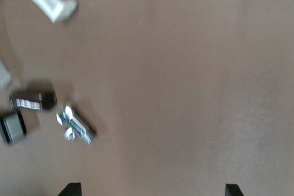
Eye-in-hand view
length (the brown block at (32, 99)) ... 2.6in
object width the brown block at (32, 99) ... 1.2in
